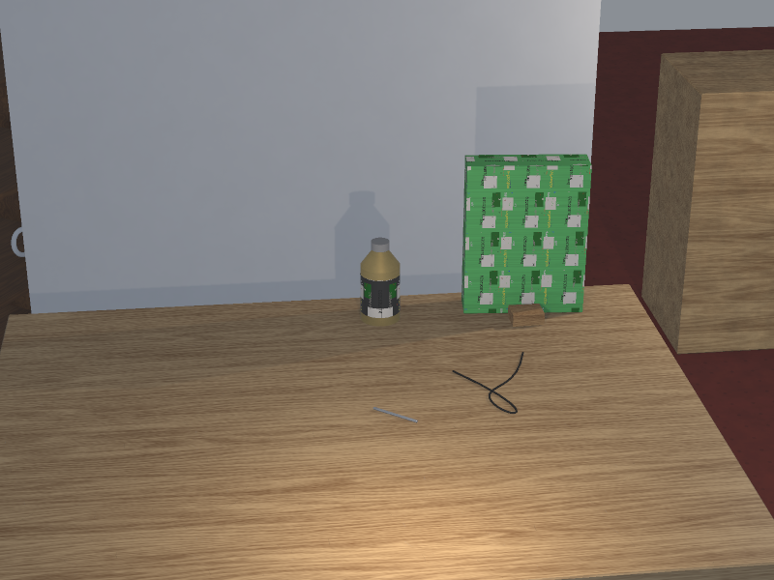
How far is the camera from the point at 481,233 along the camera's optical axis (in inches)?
96.56

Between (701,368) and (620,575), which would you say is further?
(701,368)

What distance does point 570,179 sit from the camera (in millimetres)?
2417

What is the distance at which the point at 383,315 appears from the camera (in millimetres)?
2464

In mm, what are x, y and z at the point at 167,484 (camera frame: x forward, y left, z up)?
(2044, 294, -262)

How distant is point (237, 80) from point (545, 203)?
2.135 feet

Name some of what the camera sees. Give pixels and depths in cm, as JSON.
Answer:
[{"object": "bottle", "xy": [379, 285], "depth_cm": 244.1}]

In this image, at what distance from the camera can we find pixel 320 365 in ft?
7.706

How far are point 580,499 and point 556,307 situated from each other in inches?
22.00

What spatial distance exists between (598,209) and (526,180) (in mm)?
2671

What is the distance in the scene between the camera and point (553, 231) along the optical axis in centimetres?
245.5

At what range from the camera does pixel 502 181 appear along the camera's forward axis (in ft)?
7.923

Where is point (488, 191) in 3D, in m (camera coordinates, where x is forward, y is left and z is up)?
(2.422, -0.161, 0.156)

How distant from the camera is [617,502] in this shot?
200.7cm

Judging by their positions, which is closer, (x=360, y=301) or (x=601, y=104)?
(x=360, y=301)

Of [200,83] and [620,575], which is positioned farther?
[200,83]

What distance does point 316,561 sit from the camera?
74.29 inches

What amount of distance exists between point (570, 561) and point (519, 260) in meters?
0.702
